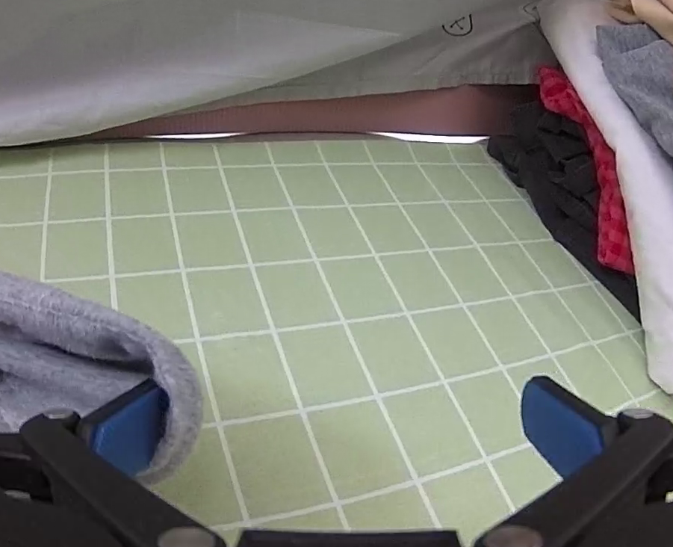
Camera distance of point (445, 385), in millimeters? -> About 274 mm
What's the difference between how far point (518, 303) is and how far point (72, 470) is from the camera, in millimeters? -> About 261 mm
In the actual world, the mat at pixel (343, 263) is how far from point (350, 205), in millimeters? -> About 57 mm
Is point (16, 466) nearer the camera than point (350, 205), or is it the reverse? -> Point (16, 466)
Looking at this photo, what's the depth of the mat at pixel (343, 263), in millimeters? -> About 323 mm
What distance is point (174, 177) from the camera at, in millimeters? -> About 344 mm
How far away does point (611, 210) sit from the point where this was shot, in millimeters? -> About 342 mm
In the actual world, point (518, 303) is how far from point (611, 210), in millimeters? -> About 96 mm
